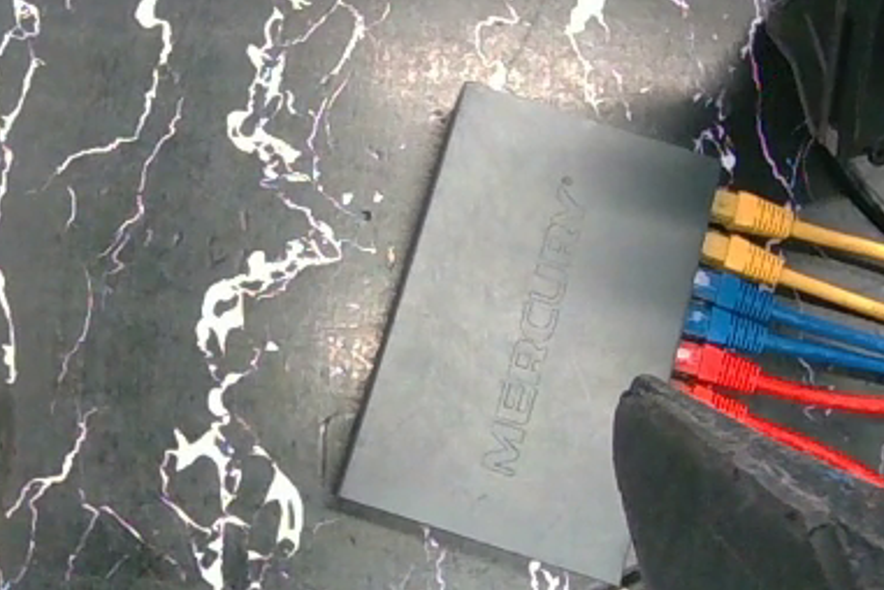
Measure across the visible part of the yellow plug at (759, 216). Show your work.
True size ≈ 3.2 cm
Edge pixels: (713, 204), (794, 226)
Size in pixels = sqrt((794 - 713)^2 + (226 - 204)^2) = 84 px
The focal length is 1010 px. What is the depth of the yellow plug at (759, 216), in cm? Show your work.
Depth = focal length * true size / size in pixels = 1010 * 3.2 / 84 = 38.5 cm
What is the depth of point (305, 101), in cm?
39.4
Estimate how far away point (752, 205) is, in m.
0.373
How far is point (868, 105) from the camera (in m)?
0.313
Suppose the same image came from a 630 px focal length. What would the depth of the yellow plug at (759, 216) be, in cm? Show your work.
Depth = focal length * true size / size in pixels = 630 * 3.2 / 84 = 24.0 cm
